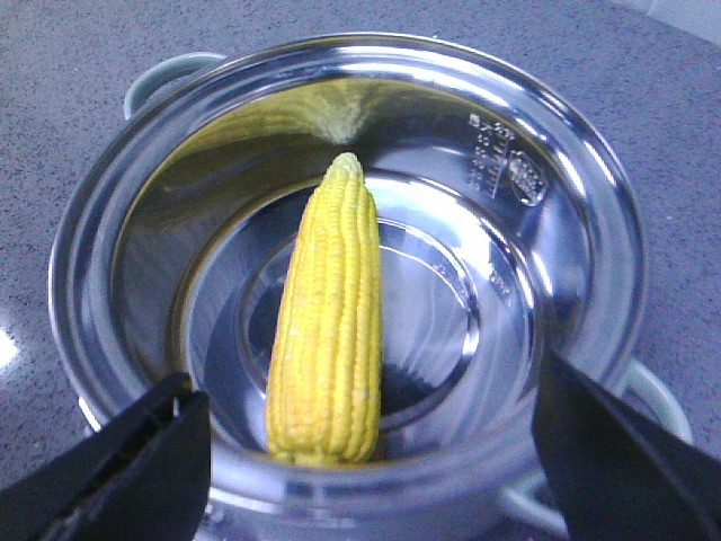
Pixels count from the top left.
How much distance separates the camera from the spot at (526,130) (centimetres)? 25.9 cm
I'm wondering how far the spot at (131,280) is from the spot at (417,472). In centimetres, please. 15.1 cm
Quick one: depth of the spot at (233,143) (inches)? 11.6 in
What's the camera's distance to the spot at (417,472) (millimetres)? 178 mm
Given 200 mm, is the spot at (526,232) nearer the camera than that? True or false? false
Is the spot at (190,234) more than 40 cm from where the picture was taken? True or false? false
